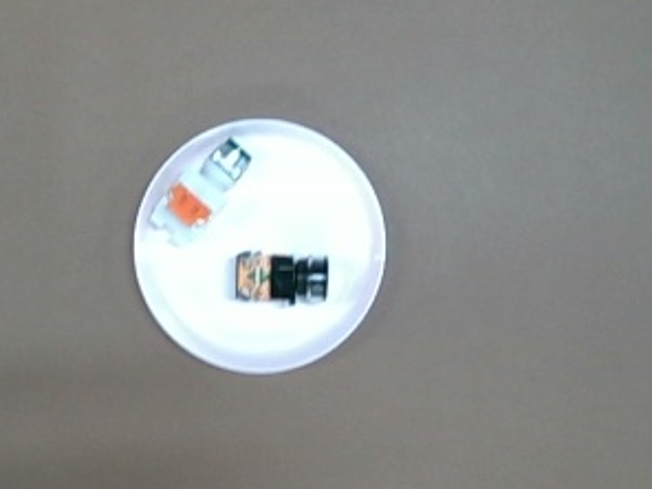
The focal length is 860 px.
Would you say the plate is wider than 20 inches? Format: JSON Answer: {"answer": false}
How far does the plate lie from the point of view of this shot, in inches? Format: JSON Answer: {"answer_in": 25.1}
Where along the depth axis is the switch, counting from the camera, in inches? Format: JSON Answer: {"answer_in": 24.4}
